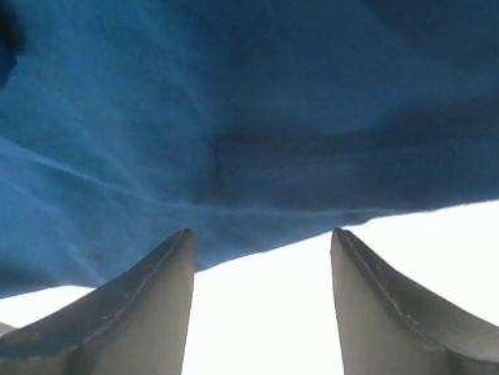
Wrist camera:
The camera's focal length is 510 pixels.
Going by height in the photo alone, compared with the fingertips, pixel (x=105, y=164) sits higher.
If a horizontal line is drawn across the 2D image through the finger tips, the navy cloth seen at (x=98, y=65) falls above it.
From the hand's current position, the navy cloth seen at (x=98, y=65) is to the left.
